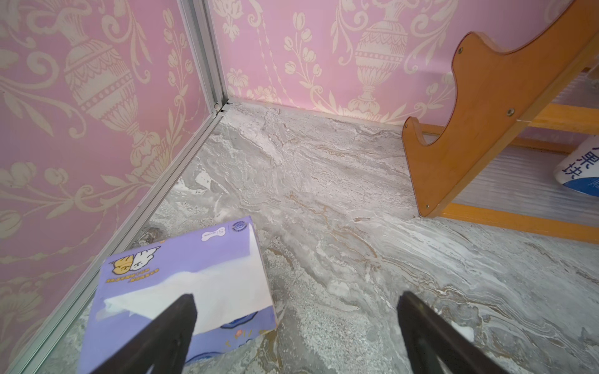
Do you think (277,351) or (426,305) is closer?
(426,305)

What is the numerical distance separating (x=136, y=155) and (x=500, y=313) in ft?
1.652

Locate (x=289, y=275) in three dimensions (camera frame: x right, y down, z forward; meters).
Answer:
(-0.008, 0.098, 0.240)

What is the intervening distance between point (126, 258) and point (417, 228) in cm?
32.8

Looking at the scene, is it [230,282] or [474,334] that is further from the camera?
[474,334]

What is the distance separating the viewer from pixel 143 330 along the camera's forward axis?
0.070 metres

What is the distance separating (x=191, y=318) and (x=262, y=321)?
0.302ft

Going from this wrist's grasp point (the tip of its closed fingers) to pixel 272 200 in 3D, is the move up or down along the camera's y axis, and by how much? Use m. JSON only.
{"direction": "up", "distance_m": 0.028}

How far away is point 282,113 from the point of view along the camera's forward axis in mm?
430

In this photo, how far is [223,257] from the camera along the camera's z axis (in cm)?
18.3

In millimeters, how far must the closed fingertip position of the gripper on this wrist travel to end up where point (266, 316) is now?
90

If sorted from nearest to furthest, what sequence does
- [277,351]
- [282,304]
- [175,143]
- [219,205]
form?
[277,351] → [282,304] → [219,205] → [175,143]

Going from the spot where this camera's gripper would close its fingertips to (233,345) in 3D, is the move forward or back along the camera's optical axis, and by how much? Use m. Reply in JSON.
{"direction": "forward", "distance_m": 0.070}

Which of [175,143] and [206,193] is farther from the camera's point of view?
[175,143]

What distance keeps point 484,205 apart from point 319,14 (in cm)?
37.7

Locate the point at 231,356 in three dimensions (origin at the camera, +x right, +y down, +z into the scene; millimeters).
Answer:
(-60, 149, 193)

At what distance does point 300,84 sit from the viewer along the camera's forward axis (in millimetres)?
441

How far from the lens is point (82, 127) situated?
0.795 ft

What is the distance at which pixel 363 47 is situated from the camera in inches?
14.58

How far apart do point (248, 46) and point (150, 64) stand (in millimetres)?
179

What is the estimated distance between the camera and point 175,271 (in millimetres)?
174

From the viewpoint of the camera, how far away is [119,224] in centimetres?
31.3

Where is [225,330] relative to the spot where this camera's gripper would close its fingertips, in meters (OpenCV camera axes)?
(-0.055, 0.055, 0.065)

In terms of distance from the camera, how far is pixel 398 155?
372 millimetres

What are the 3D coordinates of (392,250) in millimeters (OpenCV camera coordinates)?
(120, 78, 264)

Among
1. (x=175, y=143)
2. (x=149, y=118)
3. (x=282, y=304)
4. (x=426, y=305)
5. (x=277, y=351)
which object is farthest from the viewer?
(x=175, y=143)

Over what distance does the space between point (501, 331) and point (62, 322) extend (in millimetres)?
471
